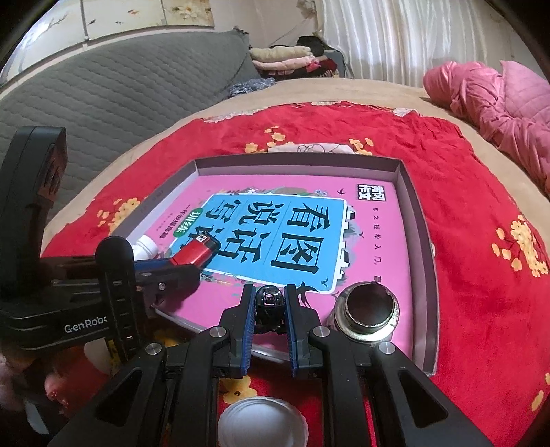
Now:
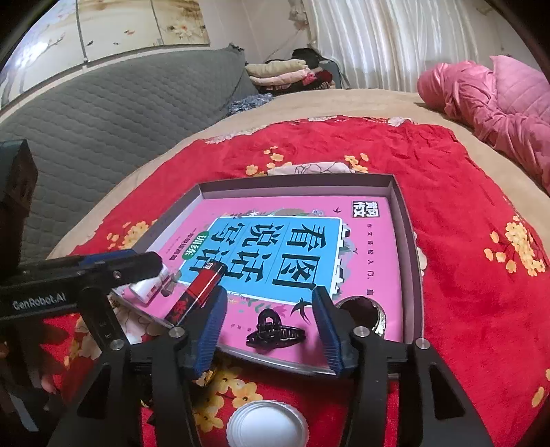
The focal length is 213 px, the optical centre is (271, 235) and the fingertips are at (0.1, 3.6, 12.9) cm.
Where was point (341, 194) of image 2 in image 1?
[346, 176]
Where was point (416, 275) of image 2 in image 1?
[429, 265]
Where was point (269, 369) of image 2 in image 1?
[265, 361]
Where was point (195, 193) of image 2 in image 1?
[190, 169]
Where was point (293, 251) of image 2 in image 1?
[294, 231]
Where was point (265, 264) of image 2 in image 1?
[263, 243]
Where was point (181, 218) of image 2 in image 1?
[175, 194]
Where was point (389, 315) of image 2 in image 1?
[401, 305]
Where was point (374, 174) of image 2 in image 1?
[380, 158]
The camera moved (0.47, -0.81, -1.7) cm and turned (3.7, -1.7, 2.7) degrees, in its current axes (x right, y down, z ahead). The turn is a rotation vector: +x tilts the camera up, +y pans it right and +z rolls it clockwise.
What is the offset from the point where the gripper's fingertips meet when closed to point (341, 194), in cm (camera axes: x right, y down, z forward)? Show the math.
In image 1: (346, 176)
Lens distortion: small
With the camera's turn undone = (346, 176) rotated by (-3.7, 1.7, -2.7) degrees = (349, 186)
Shift in x = 349 - 341 = 8 px, too small to triangulate
Depth by eye ≈ 26.1 cm
Right of the camera ≈ 9.1 cm
Down from the camera ≈ -5.3 cm
From the fingertips = (right, down, depth) - fingertips = (9.1, -5.3, 26.1) - (0.1, 3.6, 12.9) = (9.0, -8.9, 13.2) cm
Would closing now pinch that exact spot? no
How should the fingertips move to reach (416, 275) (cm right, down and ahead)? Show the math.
In image 1: (429, 265)
Lens distortion: too large to triangulate
Depth by eye ≈ 12.2 cm
Right of the camera ≈ 10.2 cm
Down from the camera ≈ 2.8 cm
From the fingertips = (right, down, depth) - fingertips = (10.2, 2.8, 12.2) - (0.1, 3.6, 12.9) = (10.1, -0.8, -0.7) cm
Would closing now pinch that exact spot? no
